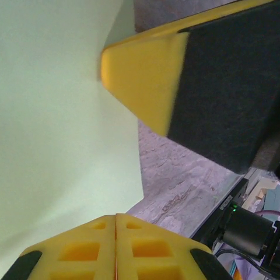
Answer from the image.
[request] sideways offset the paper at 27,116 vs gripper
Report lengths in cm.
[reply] 3.1 to the left
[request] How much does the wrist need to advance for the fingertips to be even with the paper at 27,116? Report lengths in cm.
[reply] 0.9
